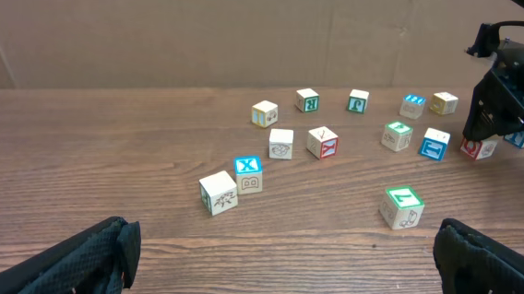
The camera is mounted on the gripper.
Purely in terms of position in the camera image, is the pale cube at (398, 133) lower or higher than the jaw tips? In the camera image, the pale cube at (398, 133) appears higher than the jaw tips.
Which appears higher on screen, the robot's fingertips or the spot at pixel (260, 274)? In the photo, the robot's fingertips appear higher than the spot at pixel (260, 274).
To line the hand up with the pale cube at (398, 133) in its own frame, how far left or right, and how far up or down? Go 16.9 cm right and 11.6 cm down.
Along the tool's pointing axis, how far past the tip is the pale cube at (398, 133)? Still 30.2 cm.
